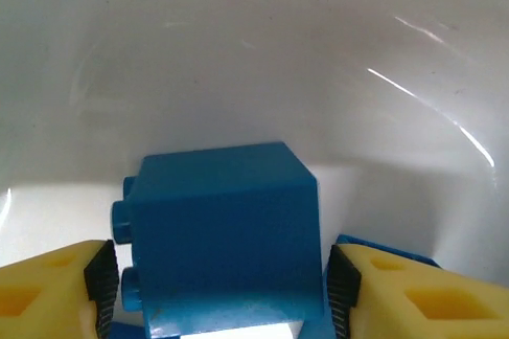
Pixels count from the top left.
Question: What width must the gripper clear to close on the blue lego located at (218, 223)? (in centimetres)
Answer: 3.8 cm

